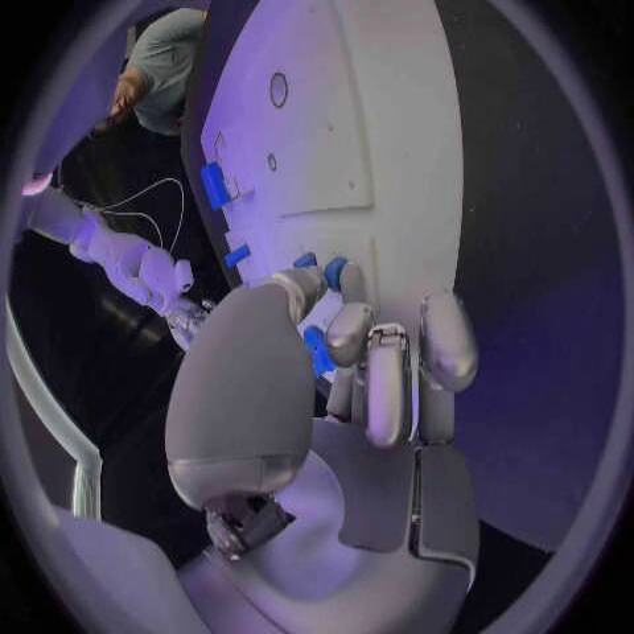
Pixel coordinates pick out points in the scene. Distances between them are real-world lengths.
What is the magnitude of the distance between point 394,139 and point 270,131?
100mm

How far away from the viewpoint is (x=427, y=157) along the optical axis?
2.49 inches

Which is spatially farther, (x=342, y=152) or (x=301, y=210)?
(x=301, y=210)

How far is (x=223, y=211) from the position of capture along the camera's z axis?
292 millimetres

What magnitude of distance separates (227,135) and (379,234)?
0.190 meters

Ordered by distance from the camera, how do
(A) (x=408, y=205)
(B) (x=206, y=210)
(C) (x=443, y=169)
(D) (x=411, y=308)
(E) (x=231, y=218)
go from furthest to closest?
(B) (x=206, y=210), (E) (x=231, y=218), (D) (x=411, y=308), (A) (x=408, y=205), (C) (x=443, y=169)

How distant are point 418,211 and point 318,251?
0.084 meters

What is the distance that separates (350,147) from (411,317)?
0.313ft

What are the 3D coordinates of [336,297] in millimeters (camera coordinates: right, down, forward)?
(15, -15, 172)

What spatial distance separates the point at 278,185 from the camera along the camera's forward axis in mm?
139

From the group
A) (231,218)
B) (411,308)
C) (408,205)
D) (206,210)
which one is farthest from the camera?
(206,210)

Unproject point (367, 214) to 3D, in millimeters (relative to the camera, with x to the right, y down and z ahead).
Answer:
(30, -52, 104)

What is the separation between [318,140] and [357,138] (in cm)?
2.7

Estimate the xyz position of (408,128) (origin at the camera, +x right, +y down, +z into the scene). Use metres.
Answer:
(0.043, -0.073, 0.061)

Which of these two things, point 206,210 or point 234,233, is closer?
point 234,233

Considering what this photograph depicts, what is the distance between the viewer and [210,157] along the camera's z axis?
0.222 meters

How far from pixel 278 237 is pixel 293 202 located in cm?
5.8

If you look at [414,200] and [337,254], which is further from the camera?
[337,254]

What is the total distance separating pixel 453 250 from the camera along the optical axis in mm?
76

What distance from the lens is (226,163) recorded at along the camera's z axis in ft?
0.559

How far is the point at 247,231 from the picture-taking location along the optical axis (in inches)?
9.43

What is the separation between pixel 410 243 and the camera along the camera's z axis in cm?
9.3

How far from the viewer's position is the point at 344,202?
0.102 m
